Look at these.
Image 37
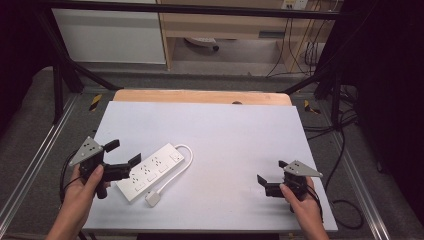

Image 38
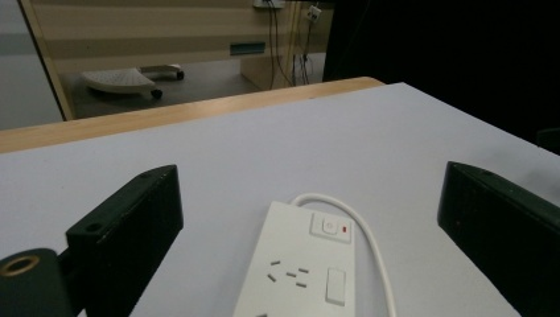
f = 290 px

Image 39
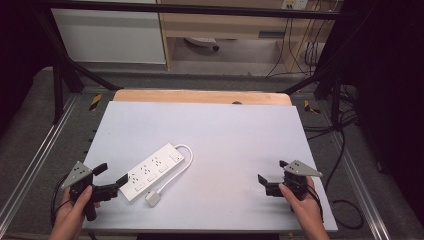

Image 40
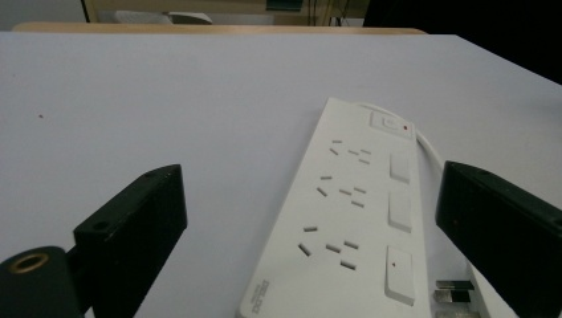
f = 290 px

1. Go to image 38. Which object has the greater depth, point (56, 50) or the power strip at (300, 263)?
point (56, 50)
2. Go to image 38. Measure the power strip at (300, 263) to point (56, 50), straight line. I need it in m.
1.38
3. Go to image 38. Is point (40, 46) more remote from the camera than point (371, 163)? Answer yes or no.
yes
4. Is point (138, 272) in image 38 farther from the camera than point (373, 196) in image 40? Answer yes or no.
no
